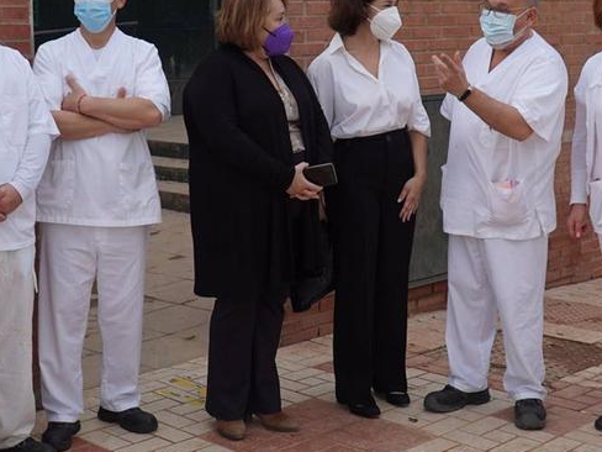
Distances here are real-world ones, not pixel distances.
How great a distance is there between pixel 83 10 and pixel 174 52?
33.7 feet

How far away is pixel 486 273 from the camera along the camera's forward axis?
18.2 feet

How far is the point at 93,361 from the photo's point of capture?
21.7ft

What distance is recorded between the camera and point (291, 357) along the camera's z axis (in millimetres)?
6527

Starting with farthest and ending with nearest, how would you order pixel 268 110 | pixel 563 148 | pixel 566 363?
1. pixel 563 148
2. pixel 566 363
3. pixel 268 110

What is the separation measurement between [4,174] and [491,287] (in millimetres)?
2313

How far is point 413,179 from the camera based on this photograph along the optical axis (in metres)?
5.51

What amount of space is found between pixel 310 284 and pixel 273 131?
29.4 inches

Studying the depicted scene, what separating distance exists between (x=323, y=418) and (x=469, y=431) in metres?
0.67

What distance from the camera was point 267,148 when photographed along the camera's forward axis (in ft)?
16.3

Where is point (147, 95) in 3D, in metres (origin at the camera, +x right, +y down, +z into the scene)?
(-0.66, -0.56, 5.04)

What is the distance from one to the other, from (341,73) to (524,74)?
2.71 feet

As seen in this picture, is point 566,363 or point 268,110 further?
point 566,363

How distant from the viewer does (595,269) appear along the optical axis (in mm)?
8843

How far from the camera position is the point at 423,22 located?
288 inches

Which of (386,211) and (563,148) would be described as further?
(563,148)

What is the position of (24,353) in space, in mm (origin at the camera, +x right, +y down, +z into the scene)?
(-1137, 523, 4854)

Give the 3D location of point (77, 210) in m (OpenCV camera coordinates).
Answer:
(-0.95, -0.07, 5.00)

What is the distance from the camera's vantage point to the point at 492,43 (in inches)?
210

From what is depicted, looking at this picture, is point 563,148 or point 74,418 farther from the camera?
point 563,148

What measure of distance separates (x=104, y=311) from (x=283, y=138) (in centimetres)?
111

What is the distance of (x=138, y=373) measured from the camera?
5833 mm

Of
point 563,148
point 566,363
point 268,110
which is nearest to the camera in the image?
point 268,110
